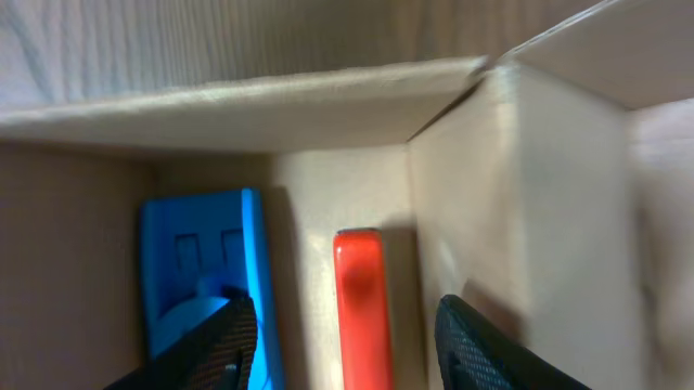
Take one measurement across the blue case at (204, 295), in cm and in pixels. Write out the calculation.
Physical span ≈ 5.7 cm
Endpoints: (143, 303), (271, 288)
Span in the image = √((271 − 143)² + (303 − 288)²) = 129 px
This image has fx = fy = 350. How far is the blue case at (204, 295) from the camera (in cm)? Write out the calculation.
Distance from the camera = focal length × physical span ÷ span in the image = 350 × 5.7 ÷ 129 = 15.5 cm
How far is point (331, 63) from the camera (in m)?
0.18
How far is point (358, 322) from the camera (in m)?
0.14
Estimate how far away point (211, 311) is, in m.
0.15
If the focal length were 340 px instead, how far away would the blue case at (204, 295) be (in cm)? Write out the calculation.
Distance from the camera = focal length × physical span ÷ span in the image = 340 × 5.7 ÷ 129 = 15.0 cm
